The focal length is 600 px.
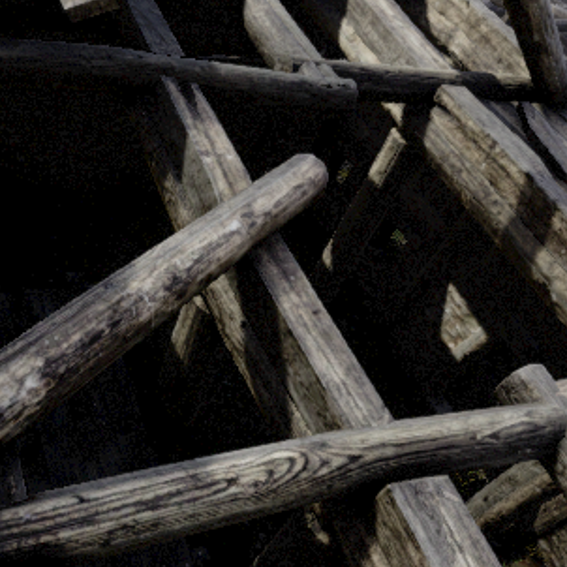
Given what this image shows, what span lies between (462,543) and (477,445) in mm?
835

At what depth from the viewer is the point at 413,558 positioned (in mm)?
3539

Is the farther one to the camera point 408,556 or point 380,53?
point 380,53

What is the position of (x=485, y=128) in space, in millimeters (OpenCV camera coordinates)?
(2350, -1765, 8169)

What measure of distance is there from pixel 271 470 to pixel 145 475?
2.48 feet

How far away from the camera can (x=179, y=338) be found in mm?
5942

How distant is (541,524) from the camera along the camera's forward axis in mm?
10417

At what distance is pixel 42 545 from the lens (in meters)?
2.63

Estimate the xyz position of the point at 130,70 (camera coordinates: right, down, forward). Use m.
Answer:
(-1.59, -2.10, 6.34)

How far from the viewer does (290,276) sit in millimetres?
4900

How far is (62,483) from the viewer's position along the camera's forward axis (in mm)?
5851

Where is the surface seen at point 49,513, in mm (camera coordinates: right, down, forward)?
(-1149, 1133, 2689)

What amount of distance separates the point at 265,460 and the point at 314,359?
1.08 metres

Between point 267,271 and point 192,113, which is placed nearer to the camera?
point 267,271

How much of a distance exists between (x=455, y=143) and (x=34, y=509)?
730cm

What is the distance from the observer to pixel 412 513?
12.0 feet

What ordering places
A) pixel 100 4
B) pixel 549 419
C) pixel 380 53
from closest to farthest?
pixel 549 419
pixel 100 4
pixel 380 53

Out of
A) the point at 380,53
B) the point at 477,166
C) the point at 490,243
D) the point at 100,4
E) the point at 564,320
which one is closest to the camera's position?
the point at 100,4

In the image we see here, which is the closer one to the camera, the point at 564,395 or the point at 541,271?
the point at 564,395

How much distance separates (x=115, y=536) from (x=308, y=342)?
208 centimetres

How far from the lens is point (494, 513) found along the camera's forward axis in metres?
7.97

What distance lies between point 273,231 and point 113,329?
2.00m

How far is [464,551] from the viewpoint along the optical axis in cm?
359
